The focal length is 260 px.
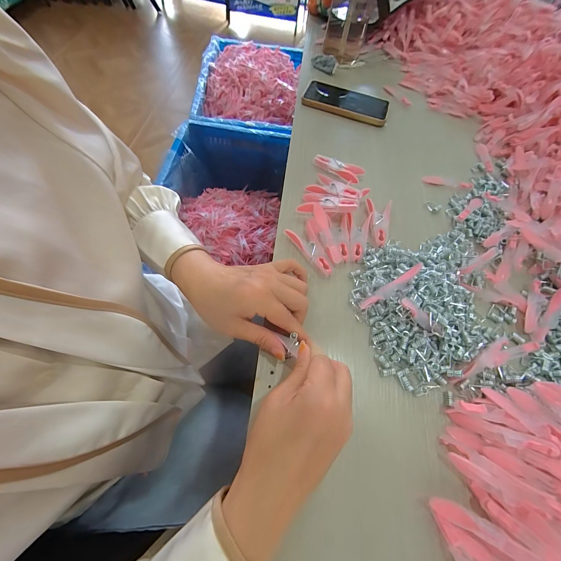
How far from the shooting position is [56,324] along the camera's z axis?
0.175 metres

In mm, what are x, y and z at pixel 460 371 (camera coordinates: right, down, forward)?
(182, 92, 267)

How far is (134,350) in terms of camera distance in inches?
9.38

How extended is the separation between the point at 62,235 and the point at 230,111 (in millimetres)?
1070

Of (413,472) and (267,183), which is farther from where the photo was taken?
(267,183)

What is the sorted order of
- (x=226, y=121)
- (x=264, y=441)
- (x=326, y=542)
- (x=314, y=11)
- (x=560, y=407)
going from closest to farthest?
(x=264, y=441) → (x=326, y=542) → (x=560, y=407) → (x=314, y=11) → (x=226, y=121)

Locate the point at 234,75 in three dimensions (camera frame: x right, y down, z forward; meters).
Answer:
(-0.187, -0.840, 1.082)

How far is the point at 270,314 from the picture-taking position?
246 millimetres

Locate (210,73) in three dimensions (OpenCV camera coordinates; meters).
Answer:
(-0.293, -0.867, 1.106)

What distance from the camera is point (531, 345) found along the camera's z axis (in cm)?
29.7

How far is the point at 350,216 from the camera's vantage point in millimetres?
350

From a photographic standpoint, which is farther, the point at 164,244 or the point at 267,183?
the point at 267,183

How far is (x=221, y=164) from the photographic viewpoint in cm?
106.8

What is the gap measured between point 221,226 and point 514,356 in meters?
0.771

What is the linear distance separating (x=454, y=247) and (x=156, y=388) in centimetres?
39.3

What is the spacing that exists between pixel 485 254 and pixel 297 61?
1.378 metres

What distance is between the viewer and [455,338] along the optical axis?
28.3cm

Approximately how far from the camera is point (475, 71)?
1.769 feet

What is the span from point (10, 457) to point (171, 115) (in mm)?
1788

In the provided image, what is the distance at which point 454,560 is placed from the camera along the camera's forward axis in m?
0.207

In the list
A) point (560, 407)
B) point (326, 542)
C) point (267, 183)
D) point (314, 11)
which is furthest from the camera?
point (267, 183)

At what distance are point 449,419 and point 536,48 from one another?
726 millimetres
